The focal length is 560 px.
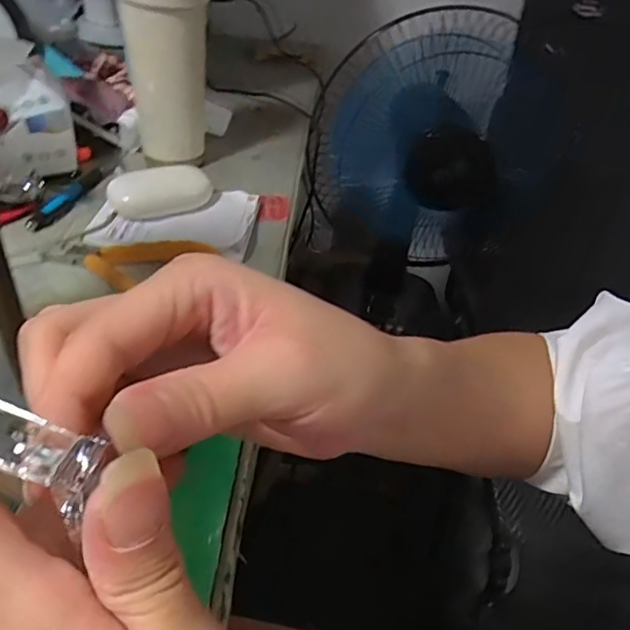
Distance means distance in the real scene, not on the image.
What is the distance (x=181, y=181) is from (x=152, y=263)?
0.105 m

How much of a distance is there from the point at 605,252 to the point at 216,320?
122.6cm

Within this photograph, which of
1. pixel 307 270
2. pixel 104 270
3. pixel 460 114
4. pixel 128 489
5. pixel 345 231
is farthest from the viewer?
pixel 307 270

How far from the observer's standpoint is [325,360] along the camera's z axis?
0.162 m

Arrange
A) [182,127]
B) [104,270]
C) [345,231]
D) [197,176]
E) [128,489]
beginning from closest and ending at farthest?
1. [128,489]
2. [104,270]
3. [197,176]
4. [182,127]
5. [345,231]

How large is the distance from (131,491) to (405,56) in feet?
2.223

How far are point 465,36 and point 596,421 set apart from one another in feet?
1.837

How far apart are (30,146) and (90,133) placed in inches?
4.34

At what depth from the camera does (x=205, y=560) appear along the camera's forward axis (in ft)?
0.912

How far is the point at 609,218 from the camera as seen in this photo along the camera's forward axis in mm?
1149

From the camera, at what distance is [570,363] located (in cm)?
31.2

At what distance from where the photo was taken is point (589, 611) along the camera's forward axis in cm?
70.9

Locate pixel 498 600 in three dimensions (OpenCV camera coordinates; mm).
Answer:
(242, 377, 738)

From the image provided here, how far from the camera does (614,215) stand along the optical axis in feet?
3.748

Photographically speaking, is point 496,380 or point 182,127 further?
point 182,127

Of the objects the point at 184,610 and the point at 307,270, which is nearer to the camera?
the point at 184,610

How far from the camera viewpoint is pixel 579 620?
71.4cm

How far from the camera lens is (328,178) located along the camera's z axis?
28.41 inches

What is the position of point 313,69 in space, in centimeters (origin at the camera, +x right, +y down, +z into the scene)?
(-0.2, -41.1, 93.6)

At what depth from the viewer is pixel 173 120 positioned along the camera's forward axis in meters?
0.593

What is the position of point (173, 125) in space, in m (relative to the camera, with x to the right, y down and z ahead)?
(-0.151, -0.203, 0.597)

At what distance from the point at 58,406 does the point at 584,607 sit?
2.576ft

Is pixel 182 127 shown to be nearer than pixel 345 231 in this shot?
Yes
